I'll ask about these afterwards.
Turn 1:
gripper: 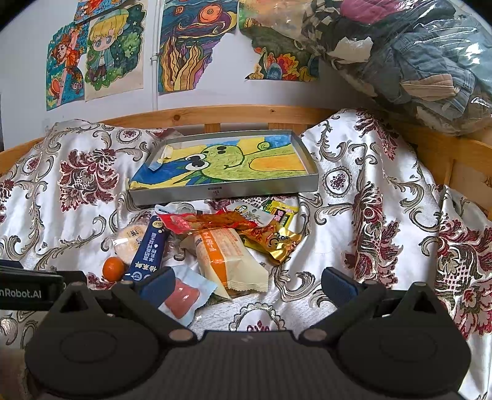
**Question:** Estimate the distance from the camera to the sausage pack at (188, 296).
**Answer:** 21.0 cm

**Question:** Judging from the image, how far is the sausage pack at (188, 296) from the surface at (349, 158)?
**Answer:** 37.0 cm

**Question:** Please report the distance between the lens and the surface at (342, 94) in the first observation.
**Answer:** 63.8 cm

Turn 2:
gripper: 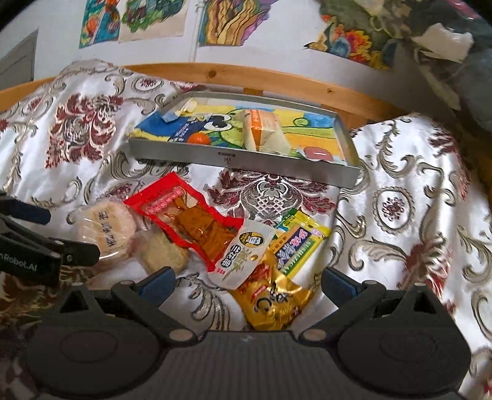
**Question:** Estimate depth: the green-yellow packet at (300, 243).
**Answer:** 23.6 cm

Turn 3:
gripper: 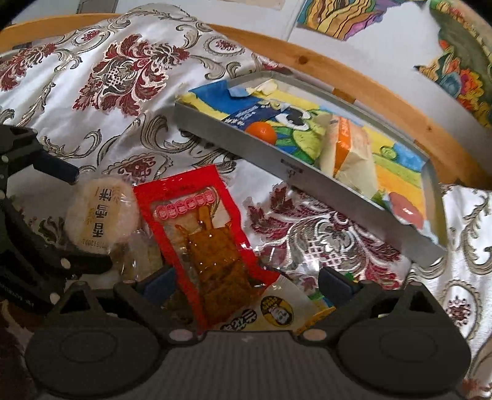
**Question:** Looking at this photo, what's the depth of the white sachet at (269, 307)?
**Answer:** 14.1 cm

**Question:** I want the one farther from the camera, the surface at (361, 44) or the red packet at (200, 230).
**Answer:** The surface at (361, 44)

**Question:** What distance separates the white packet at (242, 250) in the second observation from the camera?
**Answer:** 21.6 cm

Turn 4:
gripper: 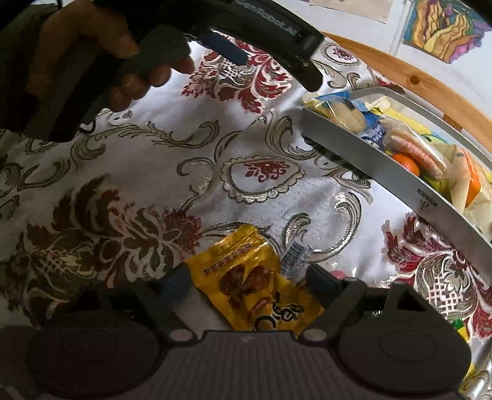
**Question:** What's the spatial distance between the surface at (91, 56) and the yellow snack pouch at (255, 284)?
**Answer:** 17.3 cm

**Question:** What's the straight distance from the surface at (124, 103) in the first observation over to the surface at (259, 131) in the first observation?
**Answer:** 48.3 cm

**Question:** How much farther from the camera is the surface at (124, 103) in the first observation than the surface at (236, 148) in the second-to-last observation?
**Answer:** 39.5 cm

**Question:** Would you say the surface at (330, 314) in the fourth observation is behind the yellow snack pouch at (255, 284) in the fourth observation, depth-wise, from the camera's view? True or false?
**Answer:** False

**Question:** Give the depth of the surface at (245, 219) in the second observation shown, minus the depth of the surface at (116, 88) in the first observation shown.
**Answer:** -35.8 cm

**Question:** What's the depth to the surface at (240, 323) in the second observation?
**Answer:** 16.8 cm

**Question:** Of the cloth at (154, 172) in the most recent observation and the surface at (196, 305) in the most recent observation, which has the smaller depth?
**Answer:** The surface at (196, 305) in the most recent observation

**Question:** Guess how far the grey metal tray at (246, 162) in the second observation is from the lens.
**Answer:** 29.5 cm

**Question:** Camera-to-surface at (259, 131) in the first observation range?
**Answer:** 56.6 cm

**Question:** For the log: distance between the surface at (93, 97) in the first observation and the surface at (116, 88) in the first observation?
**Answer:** 10.3 cm

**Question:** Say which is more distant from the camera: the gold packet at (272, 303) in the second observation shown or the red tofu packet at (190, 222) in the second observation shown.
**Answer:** The red tofu packet

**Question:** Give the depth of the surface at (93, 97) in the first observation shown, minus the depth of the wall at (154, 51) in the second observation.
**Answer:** 9.2 cm

